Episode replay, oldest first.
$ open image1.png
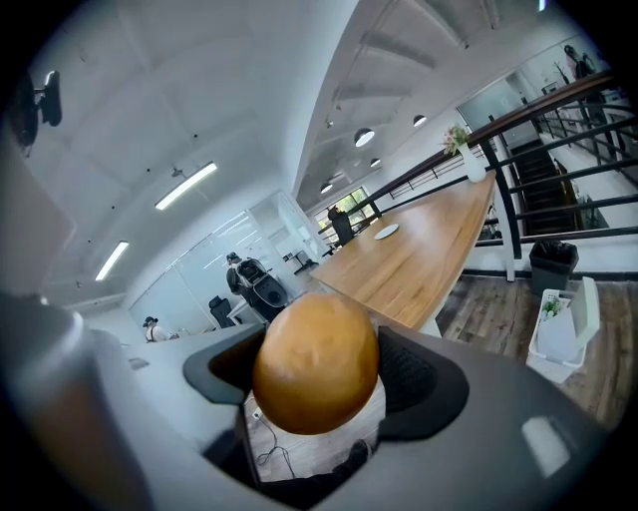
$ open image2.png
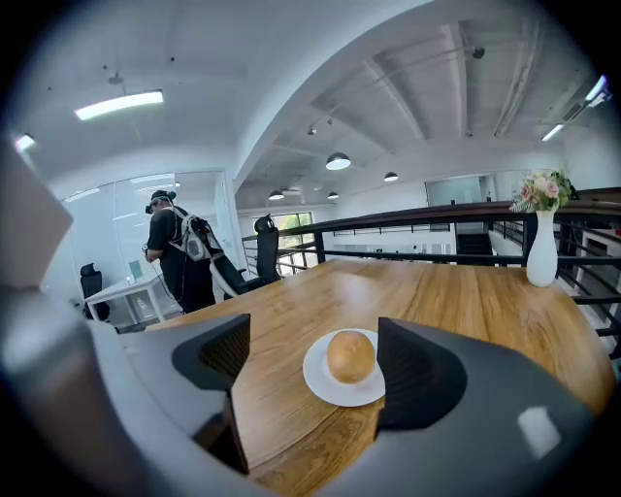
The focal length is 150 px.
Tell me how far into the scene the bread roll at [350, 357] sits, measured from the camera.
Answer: around 0.16 m
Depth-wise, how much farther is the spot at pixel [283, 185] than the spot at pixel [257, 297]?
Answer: around 5.53 m
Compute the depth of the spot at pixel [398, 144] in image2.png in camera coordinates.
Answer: around 4.24 m
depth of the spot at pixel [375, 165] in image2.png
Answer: around 5.51 m
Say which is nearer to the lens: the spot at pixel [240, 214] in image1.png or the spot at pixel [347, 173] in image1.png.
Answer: the spot at pixel [240, 214] in image1.png
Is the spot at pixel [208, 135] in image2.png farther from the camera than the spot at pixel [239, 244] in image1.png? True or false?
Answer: false
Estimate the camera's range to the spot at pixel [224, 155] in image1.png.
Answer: around 2.55 m
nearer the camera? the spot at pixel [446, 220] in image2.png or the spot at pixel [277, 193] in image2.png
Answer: the spot at pixel [446, 220] in image2.png
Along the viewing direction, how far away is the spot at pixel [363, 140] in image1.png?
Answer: around 2.87 m
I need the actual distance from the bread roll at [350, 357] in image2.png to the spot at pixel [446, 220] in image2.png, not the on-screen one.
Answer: around 0.69 m
